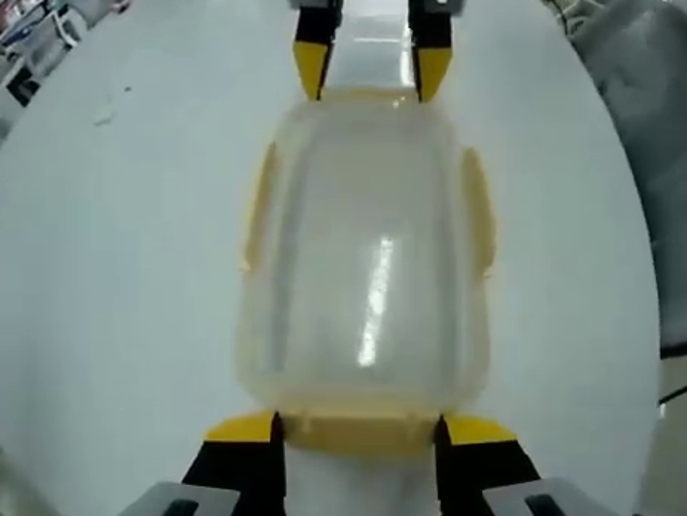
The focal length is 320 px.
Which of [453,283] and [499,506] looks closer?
[499,506]

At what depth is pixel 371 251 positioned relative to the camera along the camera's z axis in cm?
18.5

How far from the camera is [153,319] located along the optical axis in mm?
192

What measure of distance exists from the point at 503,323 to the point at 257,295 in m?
0.15

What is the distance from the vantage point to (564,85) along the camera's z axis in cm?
24.6

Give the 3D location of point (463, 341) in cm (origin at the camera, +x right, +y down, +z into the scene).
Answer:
(7.0, 4.9, 17.1)

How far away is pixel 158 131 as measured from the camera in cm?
26.0

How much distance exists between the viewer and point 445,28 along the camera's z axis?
14.1 centimetres

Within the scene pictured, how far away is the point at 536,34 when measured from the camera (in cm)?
28.6

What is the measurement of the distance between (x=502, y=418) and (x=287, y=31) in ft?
1.40

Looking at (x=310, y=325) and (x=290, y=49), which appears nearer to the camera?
(x=310, y=325)

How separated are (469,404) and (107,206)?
1.092ft

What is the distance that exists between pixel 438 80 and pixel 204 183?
0.18 meters

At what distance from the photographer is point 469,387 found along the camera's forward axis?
0.16 m

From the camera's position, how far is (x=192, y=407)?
169 mm

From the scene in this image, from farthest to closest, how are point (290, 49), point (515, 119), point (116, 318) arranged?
point (290, 49)
point (515, 119)
point (116, 318)

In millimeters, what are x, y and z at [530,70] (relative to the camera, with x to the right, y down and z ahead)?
(200, -208, 254)

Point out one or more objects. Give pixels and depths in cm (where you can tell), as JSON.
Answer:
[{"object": "clear plastic food container", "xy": [367, 266]}, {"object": "yellow latch", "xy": [355, 432], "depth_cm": 10.5}, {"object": "round table", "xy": [100, 280], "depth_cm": 20.7}]
